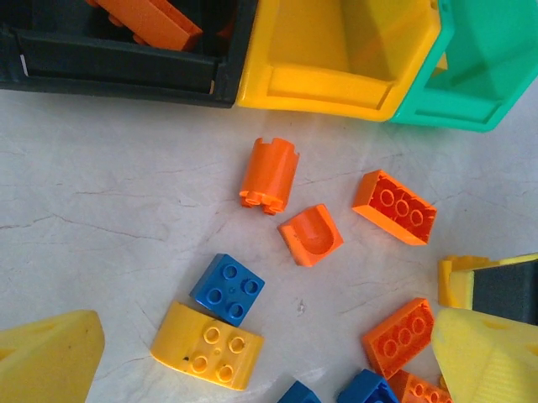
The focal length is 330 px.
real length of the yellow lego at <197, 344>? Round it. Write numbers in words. Six centimetres
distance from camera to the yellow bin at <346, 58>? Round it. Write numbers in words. Twenty-seven centimetres
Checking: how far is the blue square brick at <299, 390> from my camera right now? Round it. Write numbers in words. Twenty-one centimetres
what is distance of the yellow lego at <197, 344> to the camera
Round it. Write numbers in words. Eighteen centimetres
